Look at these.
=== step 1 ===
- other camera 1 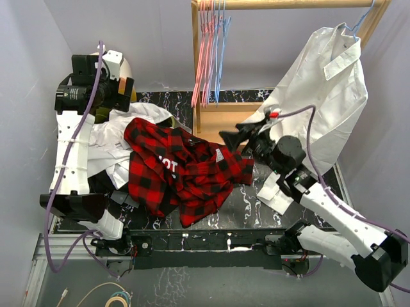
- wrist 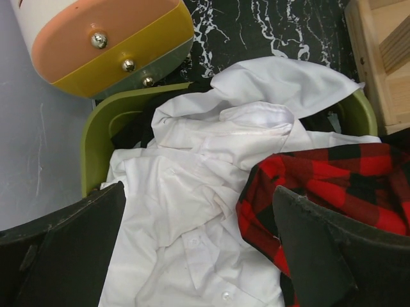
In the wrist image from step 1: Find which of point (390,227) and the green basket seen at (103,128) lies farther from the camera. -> The green basket seen at (103,128).
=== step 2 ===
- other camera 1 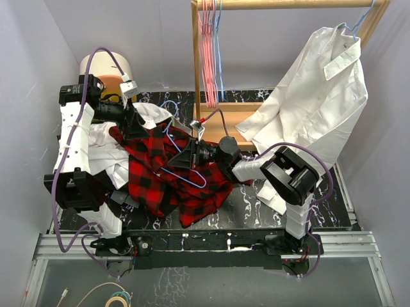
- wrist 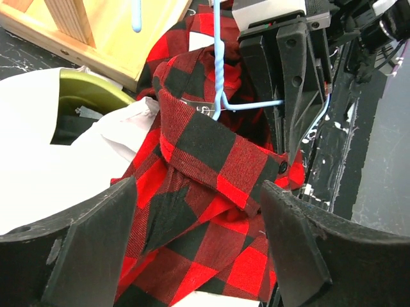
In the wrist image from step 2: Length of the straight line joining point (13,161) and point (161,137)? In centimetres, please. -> ~14.6 centimetres
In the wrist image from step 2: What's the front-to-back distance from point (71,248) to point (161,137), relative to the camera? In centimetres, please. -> 9.8 centimetres more distance.
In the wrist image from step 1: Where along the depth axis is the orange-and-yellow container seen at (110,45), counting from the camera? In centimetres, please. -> The camera is 33.3 centimetres from the orange-and-yellow container seen at (110,45).
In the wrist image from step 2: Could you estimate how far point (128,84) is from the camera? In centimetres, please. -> Roughly 40.0 centimetres from the viewpoint.
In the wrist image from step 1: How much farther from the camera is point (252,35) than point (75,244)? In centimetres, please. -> Looks like 38.5 centimetres.
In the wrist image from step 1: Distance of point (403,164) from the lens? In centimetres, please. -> I'd estimate 24.3 centimetres.
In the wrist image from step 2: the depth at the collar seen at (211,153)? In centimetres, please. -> About 17.9 centimetres from the camera.
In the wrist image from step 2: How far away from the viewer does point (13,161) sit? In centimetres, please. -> That's 21.9 centimetres.
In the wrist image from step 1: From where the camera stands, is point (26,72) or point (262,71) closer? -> point (262,71)
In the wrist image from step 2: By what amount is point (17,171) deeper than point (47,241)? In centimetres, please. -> 15.0 centimetres.
